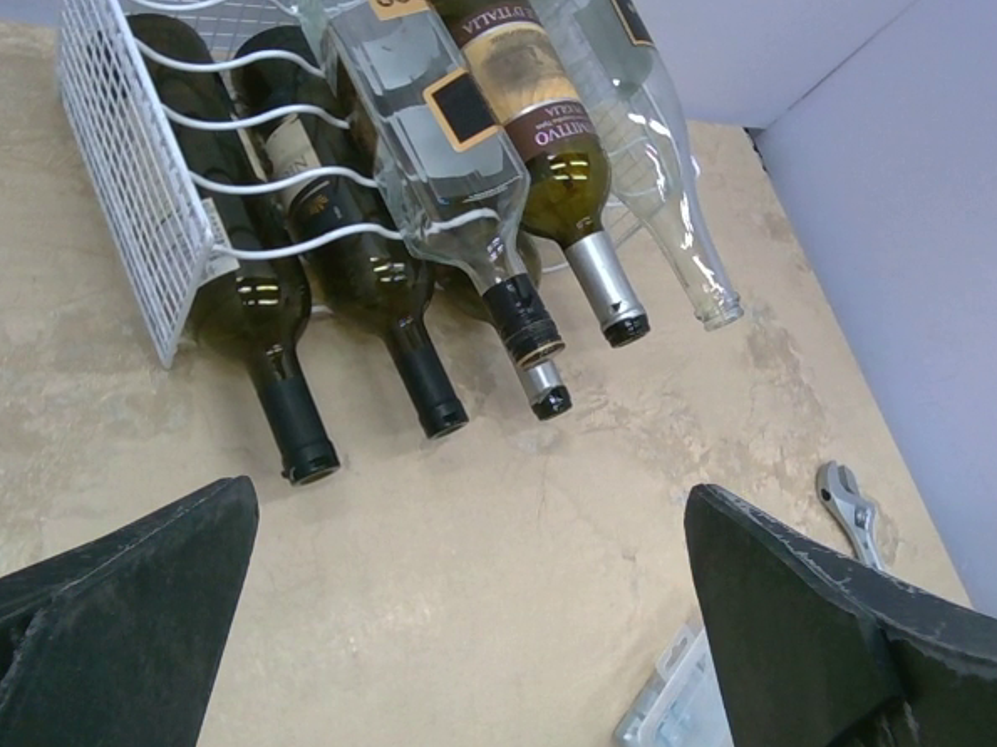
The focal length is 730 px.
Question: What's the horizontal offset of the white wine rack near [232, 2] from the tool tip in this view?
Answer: left 15.4 centimeters

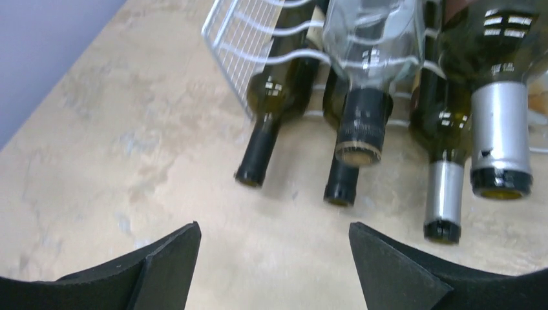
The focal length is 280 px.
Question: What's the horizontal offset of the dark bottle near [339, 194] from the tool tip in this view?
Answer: right 5.9 centimeters

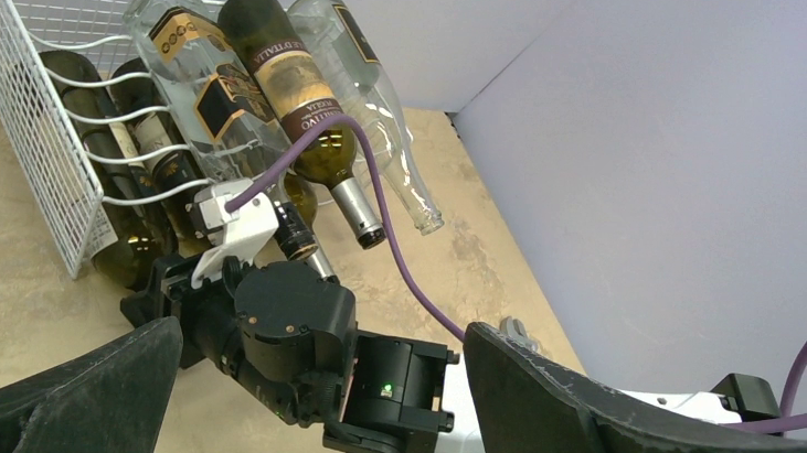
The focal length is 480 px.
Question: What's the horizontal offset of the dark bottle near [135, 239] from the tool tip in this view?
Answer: left 17.2 centimeters

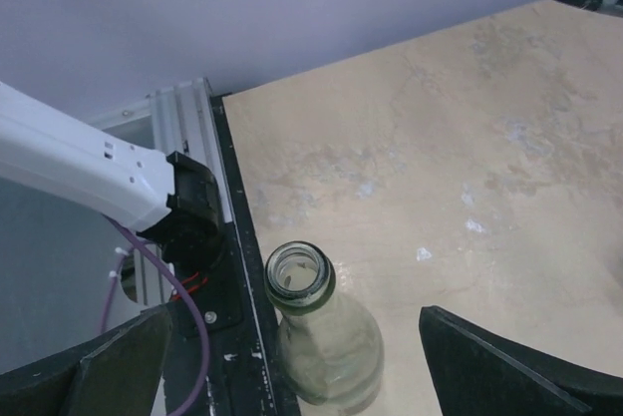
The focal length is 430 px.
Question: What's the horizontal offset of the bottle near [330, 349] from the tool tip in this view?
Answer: right 2.0 centimeters

